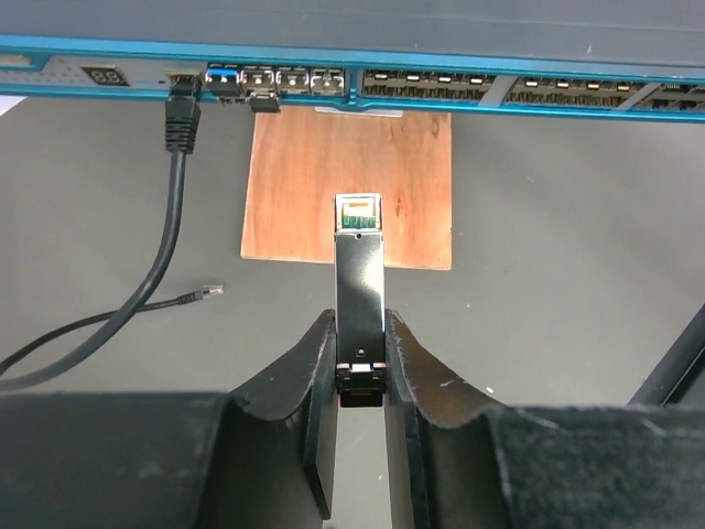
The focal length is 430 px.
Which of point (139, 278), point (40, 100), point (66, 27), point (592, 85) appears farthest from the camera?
point (40, 100)

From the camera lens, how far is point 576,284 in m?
0.48

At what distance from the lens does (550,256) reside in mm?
483

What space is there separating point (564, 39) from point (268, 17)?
4.84 inches

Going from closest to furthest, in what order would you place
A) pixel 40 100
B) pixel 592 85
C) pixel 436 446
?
pixel 436 446 → pixel 592 85 → pixel 40 100

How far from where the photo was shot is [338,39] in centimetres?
17.3

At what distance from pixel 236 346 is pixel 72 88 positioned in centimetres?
28.6

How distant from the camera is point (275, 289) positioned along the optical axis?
44.9cm

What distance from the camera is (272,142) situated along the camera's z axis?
47.3 cm

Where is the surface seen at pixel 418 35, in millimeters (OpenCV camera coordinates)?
(25, -94, 175)

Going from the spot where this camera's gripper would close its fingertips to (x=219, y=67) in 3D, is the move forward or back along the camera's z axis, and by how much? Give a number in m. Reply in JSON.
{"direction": "forward", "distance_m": 0.028}

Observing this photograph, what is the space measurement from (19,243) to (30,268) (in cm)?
3.0

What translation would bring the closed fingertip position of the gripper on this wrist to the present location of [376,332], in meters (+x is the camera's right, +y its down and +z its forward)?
(0.004, 0.000, -0.027)

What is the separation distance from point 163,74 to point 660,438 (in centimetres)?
21.7

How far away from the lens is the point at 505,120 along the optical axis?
51.4 centimetres

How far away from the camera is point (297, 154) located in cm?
47.2

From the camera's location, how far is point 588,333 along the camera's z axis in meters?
0.47

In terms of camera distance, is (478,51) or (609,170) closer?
(478,51)

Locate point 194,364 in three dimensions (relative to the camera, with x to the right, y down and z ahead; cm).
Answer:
(-16.4, 9.9, 42.8)

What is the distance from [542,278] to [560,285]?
0.071ft

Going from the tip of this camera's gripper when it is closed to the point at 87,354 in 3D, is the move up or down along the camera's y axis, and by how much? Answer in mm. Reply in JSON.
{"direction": "down", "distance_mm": 23}

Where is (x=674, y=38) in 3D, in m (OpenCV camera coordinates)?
(0.135, -0.097, 0.181)

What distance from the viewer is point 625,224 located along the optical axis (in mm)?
500

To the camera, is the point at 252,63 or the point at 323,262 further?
the point at 323,262

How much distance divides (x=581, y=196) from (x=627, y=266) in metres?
0.10

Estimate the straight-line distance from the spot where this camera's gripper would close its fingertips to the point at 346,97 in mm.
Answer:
113

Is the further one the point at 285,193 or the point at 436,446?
the point at 285,193
